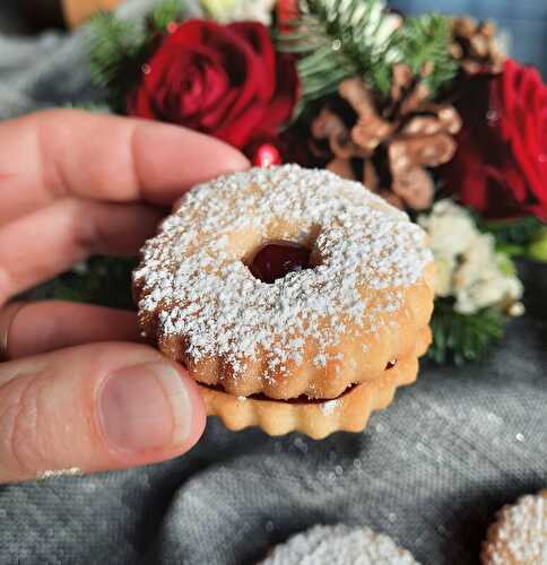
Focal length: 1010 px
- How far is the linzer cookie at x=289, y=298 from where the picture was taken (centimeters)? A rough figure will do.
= 17
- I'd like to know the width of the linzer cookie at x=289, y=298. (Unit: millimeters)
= 52
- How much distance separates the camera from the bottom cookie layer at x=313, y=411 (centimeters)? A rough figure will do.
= 18
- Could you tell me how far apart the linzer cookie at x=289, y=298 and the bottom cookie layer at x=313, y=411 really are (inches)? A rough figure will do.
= 1
